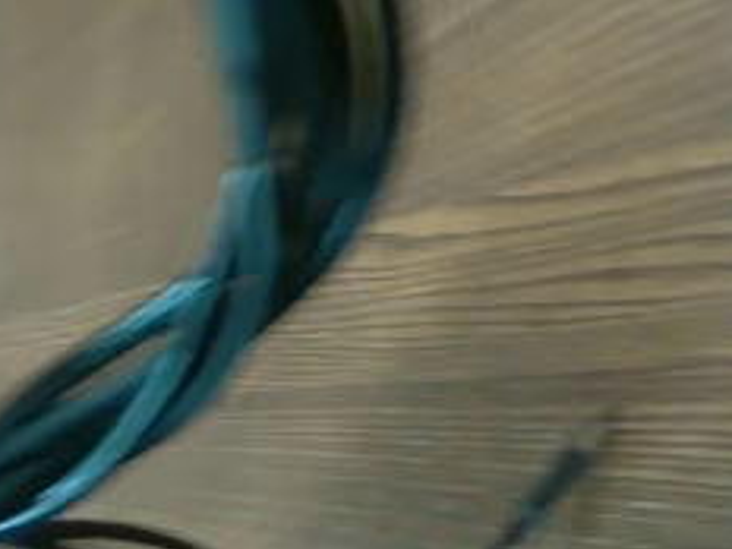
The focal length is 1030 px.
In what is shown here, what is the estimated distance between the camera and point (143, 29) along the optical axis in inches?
27.77

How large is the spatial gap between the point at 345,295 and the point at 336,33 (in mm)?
359

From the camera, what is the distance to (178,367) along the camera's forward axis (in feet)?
0.424

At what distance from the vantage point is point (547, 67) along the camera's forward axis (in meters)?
0.392

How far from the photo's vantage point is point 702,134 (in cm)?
33.2

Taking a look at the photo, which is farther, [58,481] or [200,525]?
[200,525]

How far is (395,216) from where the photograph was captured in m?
0.451

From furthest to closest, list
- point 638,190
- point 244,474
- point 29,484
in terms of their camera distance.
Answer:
point 244,474 > point 638,190 > point 29,484

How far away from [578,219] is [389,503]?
14.4 cm

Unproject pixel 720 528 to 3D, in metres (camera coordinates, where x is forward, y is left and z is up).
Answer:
(0.307, -0.106, -0.076)

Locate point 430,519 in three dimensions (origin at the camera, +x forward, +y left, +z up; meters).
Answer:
(0.404, -0.025, -0.096)

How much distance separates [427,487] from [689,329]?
0.132 meters

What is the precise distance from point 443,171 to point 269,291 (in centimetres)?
31.1

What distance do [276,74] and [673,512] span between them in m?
0.251

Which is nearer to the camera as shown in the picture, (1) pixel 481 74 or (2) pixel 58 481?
(2) pixel 58 481

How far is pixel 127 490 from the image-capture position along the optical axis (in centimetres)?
61.2

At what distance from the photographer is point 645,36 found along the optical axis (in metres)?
0.357

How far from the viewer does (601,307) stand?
13.95 inches

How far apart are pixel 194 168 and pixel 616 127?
31.5cm

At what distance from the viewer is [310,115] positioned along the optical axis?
11.7cm

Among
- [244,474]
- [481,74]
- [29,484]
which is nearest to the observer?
[29,484]

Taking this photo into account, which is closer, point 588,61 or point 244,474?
point 588,61

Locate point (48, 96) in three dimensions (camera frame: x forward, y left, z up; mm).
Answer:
(839, 261, 147)
